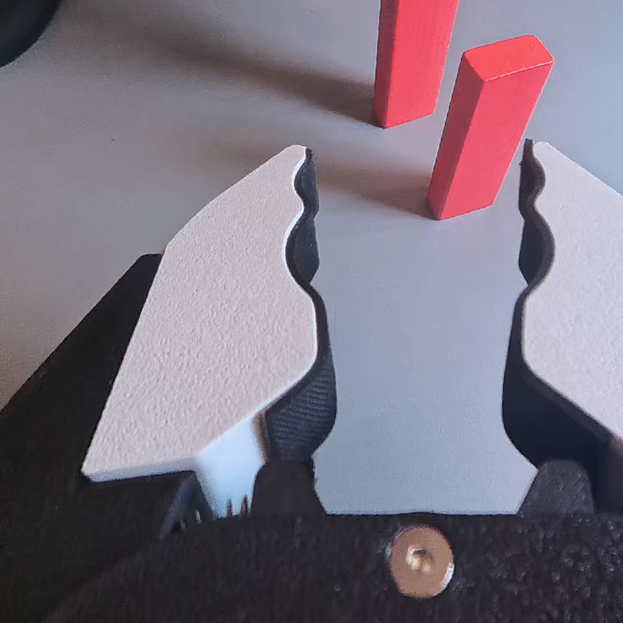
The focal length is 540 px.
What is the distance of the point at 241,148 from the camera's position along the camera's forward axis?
0.839ft

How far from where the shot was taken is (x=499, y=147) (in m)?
0.193

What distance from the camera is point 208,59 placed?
0.277 meters

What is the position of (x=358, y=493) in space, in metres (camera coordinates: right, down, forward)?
(0.018, 0.058, 0.201)

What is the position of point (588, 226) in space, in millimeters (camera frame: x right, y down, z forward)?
(50, -15, 89)

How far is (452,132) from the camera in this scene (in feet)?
0.614

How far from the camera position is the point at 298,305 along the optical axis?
8.6cm

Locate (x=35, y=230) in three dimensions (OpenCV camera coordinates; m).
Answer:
(-0.110, -0.038, 0.245)

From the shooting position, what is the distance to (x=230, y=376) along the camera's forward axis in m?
0.079

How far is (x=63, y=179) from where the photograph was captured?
253 millimetres

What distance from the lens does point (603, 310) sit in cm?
7.6

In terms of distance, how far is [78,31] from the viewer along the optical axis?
0.287 meters
